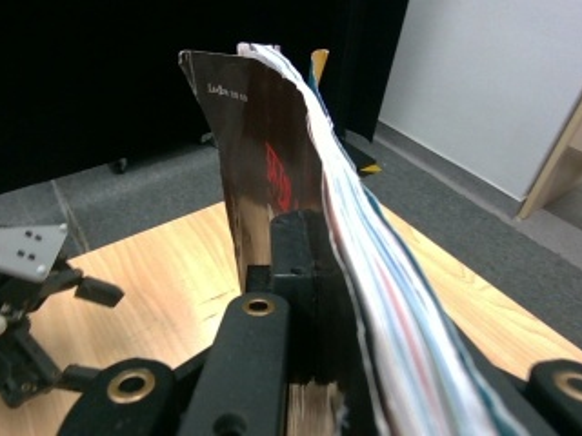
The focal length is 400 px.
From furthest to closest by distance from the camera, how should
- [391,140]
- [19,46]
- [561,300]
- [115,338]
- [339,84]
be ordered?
1. [391,140]
2. [339,84]
3. [561,300]
4. [19,46]
5. [115,338]

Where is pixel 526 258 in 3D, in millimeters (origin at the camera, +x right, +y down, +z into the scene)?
(784, 137, 1343)

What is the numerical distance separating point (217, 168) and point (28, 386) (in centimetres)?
145.6

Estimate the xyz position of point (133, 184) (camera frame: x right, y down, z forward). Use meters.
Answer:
(-0.637, -0.136, 1.572)

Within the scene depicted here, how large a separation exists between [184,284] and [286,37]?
137.2cm

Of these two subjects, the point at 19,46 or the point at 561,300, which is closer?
the point at 19,46

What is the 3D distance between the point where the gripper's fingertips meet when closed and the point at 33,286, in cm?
24.6

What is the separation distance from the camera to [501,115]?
55.68 inches

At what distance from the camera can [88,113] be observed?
1.29 meters

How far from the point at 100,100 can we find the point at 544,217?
64.90 inches

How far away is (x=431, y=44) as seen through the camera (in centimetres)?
152.0

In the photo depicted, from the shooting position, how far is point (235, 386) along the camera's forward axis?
0.05 m

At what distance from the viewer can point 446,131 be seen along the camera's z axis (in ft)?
5.31

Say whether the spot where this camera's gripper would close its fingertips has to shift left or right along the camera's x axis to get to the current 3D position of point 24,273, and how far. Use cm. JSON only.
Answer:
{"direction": "left", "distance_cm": 18.1}

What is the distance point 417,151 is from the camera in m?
1.76

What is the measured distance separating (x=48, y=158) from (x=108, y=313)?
1122 millimetres

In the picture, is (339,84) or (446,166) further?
(446,166)

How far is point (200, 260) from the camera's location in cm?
48.4

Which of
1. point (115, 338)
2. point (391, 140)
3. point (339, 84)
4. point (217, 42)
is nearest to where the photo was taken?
point (115, 338)

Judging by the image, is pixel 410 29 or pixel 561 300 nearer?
pixel 561 300

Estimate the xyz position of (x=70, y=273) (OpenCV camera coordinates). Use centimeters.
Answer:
(-20.3, 5.1, 35.4)

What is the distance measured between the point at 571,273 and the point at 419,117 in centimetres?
81.2

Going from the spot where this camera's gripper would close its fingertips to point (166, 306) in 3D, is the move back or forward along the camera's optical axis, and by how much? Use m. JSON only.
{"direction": "forward", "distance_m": 0.318}

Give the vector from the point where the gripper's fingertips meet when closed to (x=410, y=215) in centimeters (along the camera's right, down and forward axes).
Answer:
(43.9, -1.6, 138.1)

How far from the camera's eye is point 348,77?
1.53 metres

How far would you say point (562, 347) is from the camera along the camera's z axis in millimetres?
420

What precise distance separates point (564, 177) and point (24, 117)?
186.0 centimetres
